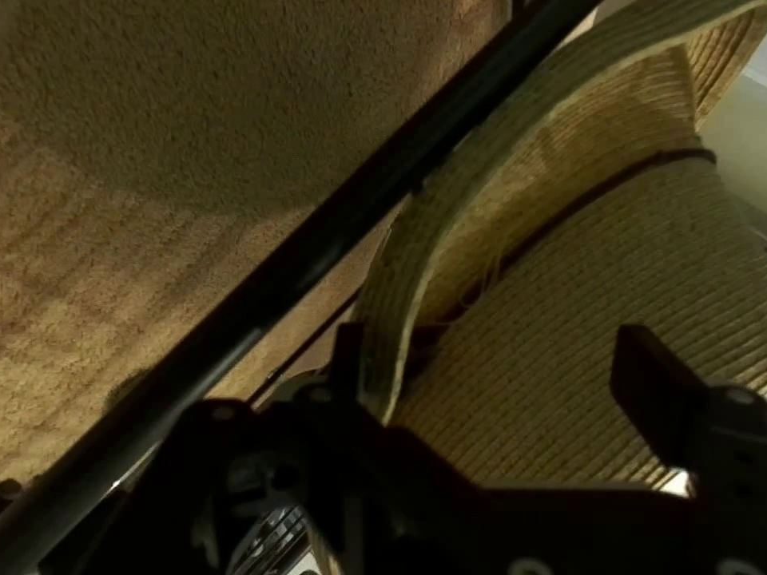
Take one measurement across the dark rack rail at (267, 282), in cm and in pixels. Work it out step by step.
Actual size ≈ 1.3 cm
Edges: (255, 270), (291, 307)
Size in pixels = √((291 - 255)² + (307 - 270)²) = 52 px
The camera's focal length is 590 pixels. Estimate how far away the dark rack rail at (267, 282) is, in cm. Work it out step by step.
Depth = focal length · actual size / size in pixels = 590 · 1.3 / 52 = 14.8 cm
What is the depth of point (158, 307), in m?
0.340
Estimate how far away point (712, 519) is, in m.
0.078
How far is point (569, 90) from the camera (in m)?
0.142
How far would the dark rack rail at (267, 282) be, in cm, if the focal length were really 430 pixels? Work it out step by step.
Depth = focal length · actual size / size in pixels = 430 · 1.3 / 52 = 10.8 cm
